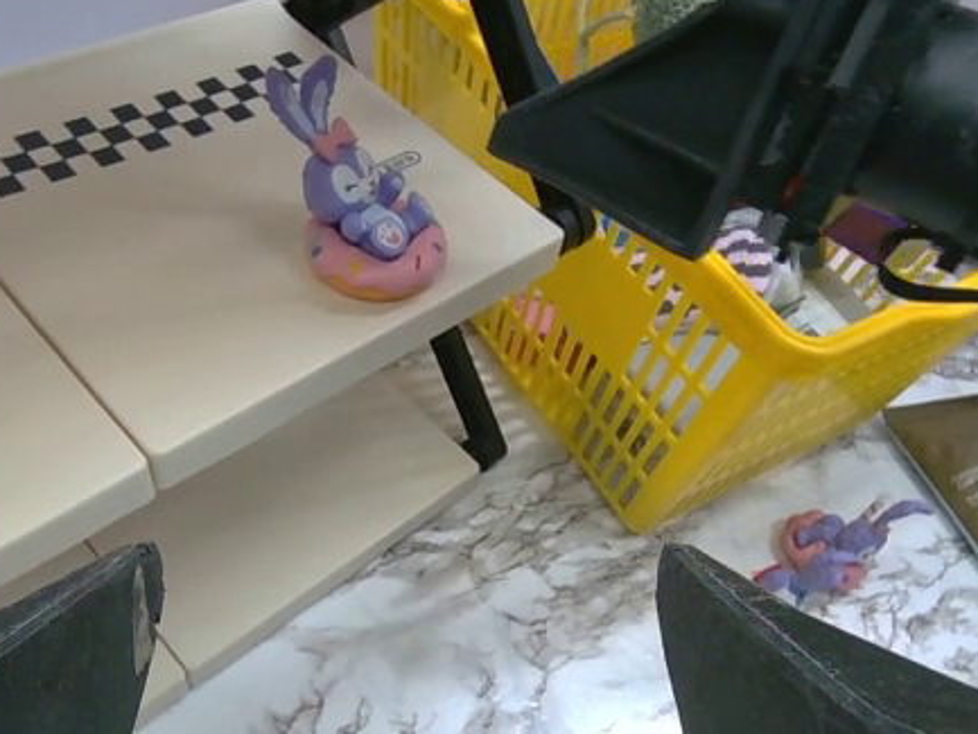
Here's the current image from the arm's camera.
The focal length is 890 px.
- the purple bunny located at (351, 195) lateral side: left
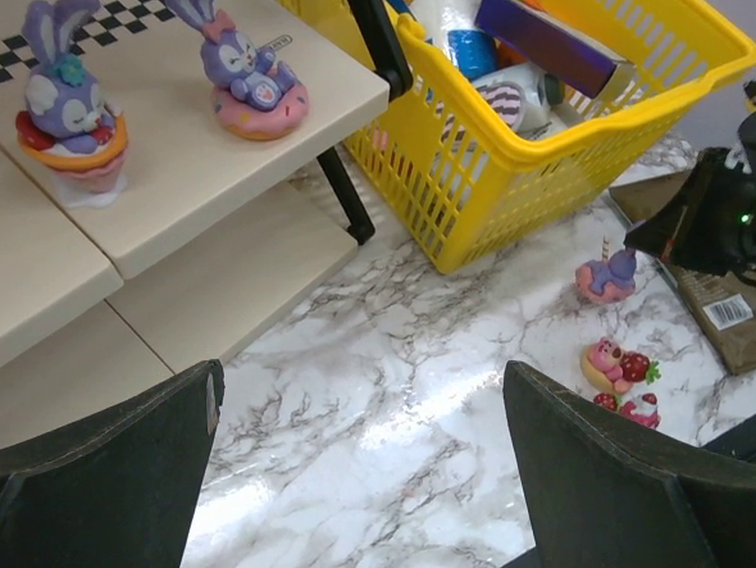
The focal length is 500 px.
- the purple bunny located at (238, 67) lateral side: left
